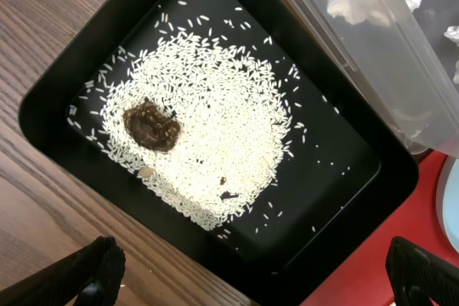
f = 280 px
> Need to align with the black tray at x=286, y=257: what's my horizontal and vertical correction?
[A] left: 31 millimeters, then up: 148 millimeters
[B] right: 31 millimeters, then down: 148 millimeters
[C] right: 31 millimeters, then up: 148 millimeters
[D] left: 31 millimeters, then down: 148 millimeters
[B] right: 31 millimeters, then down: 148 millimeters
